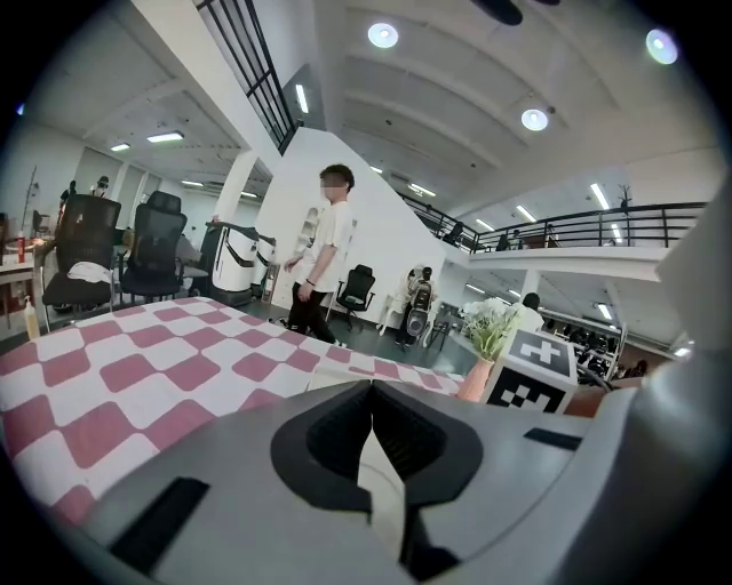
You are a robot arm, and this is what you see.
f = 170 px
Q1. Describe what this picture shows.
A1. A gripper is held near a table with a pink and white checkered cloth, flowers and a marker cube, while people move about a large room with office chairs and an upper railing.

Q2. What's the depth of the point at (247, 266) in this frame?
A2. 2.20 m

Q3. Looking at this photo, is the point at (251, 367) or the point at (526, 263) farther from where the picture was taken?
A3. the point at (526, 263)

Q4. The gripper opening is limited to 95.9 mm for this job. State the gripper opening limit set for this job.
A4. The gripper opening limit is 95.9 mm.

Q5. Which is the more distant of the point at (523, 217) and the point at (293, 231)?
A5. the point at (523, 217)

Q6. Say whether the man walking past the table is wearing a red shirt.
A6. No, it's white.

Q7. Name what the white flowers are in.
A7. A pink vase.

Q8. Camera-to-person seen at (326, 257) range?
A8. 1.27 m

